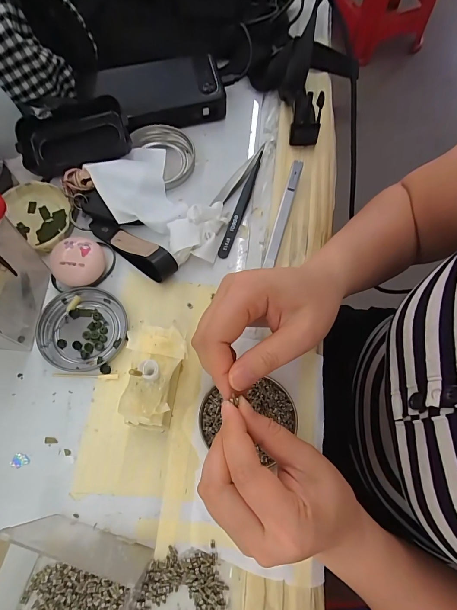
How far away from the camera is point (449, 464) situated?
180mm

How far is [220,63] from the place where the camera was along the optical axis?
0.446 meters

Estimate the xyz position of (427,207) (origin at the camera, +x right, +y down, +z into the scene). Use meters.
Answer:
(0.188, -0.083, 0.326)

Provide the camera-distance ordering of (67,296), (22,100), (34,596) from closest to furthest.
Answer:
(34,596) → (67,296) → (22,100)

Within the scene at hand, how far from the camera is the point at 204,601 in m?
0.182

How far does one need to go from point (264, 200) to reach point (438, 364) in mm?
231

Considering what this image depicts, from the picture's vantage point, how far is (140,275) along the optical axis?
30.9cm

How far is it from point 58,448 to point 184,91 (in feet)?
1.259

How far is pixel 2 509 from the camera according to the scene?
210 millimetres

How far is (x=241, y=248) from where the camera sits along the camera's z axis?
32.8 cm

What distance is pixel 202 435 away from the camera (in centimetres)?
23.3

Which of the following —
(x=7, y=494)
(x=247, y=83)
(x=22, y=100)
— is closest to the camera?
(x=7, y=494)

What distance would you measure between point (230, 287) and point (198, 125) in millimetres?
275

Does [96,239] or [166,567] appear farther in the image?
[96,239]

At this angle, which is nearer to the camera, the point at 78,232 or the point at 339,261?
the point at 339,261

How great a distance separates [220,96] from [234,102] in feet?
0.120

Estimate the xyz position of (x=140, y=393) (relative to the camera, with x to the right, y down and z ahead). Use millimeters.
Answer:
(-69, 71, 226)

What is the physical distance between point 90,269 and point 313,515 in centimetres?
26.6

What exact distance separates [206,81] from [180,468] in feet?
1.304

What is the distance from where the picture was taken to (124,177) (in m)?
0.344

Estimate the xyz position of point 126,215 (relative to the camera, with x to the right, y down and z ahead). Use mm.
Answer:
(-98, -76, 315)

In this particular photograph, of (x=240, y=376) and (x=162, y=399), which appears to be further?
(x=162, y=399)

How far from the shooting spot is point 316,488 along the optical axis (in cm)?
16.3
